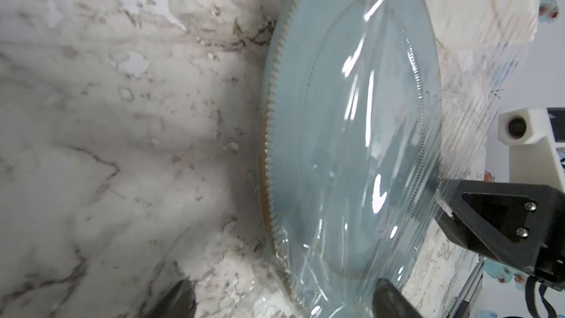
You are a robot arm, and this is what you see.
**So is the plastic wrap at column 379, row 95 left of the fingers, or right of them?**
Right

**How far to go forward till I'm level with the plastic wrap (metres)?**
Approx. 0.081 m

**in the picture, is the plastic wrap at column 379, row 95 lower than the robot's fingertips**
No

